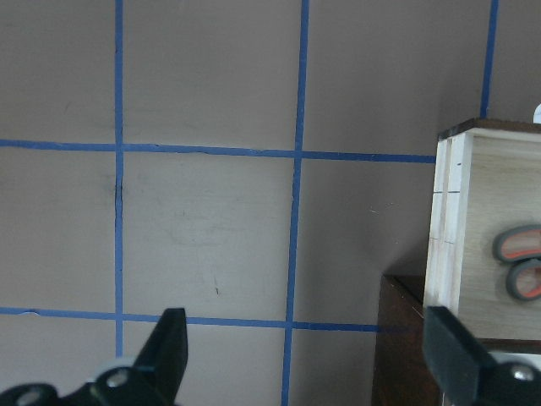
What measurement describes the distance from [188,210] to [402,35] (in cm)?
36.9

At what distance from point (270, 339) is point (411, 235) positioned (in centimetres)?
24.2

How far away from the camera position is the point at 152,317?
1.799 feet

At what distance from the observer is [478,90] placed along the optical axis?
51.7 centimetres

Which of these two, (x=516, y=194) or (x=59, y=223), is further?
(x=59, y=223)

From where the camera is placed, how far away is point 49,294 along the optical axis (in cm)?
54.8

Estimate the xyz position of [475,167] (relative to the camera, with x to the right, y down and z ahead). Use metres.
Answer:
(0.213, -0.037, 0.413)

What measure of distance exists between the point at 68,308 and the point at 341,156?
0.437m

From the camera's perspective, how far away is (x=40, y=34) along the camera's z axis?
522mm

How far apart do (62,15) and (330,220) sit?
0.452 m

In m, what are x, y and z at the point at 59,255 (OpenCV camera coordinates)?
(-0.299, 0.075, 0.544)

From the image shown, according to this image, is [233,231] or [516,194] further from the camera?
[233,231]

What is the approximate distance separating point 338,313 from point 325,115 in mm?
272

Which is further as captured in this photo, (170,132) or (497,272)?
(170,132)

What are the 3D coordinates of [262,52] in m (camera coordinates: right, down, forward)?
(-0.016, -0.198, 0.519)

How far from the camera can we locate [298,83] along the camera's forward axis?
52.1cm

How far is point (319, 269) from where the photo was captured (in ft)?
1.772

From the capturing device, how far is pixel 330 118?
1.718ft

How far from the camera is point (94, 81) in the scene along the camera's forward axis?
525mm

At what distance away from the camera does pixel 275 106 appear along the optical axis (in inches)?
20.61

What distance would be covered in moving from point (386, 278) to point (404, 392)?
0.139 meters

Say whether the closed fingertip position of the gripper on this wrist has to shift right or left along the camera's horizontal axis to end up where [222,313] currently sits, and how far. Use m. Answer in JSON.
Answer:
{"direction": "left", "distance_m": 0.084}

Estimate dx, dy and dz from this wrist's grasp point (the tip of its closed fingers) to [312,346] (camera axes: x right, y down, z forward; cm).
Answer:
(4.2, 14.4, 38.8)

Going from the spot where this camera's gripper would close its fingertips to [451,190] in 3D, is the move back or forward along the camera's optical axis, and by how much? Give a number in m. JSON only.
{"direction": "forward", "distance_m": 0.234}

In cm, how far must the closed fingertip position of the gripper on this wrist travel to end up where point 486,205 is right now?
33.7
